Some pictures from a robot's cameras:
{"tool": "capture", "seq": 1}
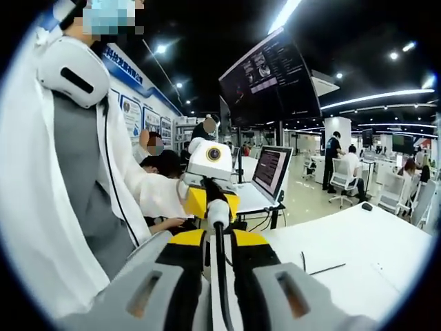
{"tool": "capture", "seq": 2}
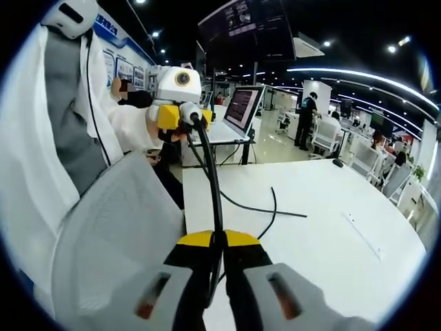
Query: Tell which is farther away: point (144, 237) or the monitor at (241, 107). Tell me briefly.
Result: Probably the monitor at (241, 107).
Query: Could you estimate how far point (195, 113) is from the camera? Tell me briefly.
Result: Maybe 13.0 centimeters.
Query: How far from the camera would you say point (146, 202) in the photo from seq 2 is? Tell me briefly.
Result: Its depth is about 28.3 centimeters.
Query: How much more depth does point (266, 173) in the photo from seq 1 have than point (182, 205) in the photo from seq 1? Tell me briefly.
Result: Roughly 41.1 centimeters.
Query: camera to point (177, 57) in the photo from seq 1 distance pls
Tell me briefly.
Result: Roughly 211.1 centimeters from the viewpoint.
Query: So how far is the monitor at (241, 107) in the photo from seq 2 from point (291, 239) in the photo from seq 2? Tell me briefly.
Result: They're about 61.6 centimeters apart.
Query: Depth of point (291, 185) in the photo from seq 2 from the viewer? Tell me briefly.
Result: Around 58.1 centimeters.
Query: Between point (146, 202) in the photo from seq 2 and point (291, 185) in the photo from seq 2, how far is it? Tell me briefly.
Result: roughly 56.0 centimeters
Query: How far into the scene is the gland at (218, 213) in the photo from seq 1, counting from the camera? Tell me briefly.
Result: It's 12.7 centimeters away.
